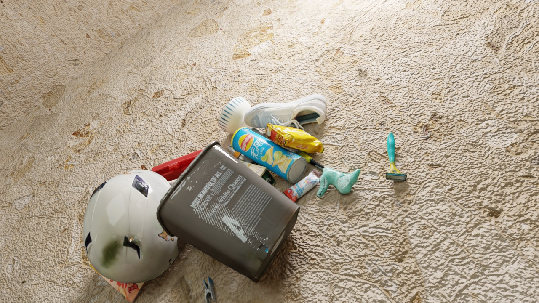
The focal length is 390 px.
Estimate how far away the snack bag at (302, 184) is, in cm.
90.6
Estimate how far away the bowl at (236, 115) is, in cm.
117.1
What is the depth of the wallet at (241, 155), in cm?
109.9
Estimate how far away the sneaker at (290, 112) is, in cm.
107.8
